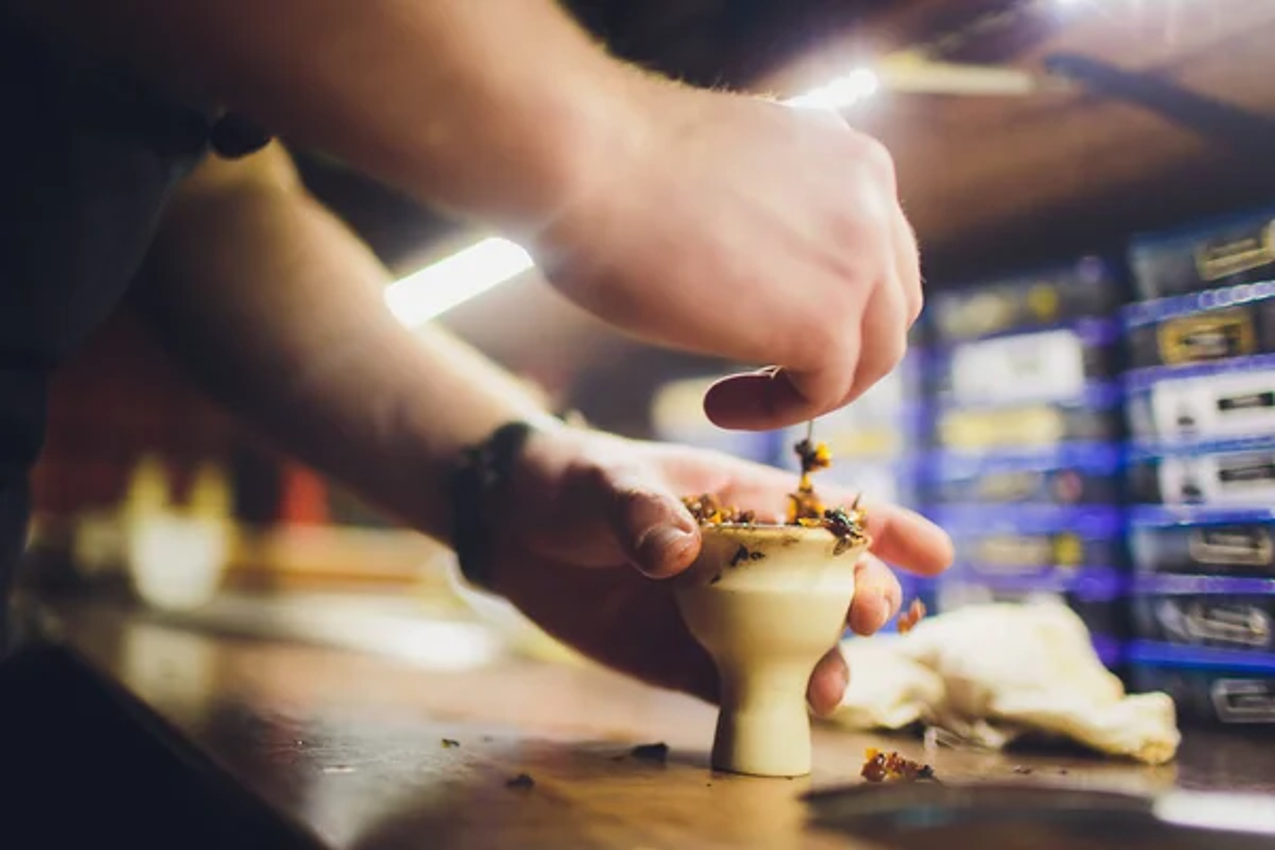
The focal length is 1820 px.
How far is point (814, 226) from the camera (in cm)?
61.3
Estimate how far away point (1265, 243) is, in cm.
120.8
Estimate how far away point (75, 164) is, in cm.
68.9
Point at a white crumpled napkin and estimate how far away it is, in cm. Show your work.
Pixel: (1004, 685)
Endpoints: (846, 659), (1174, 710)
Apparent size = √((1174 - 846)² + (710 - 659)²) = 332 px
True size ≈ 16.0 cm
Distance = focal length · true size / apparent size = 1820 · 16.0 / 332 = 87.7 cm
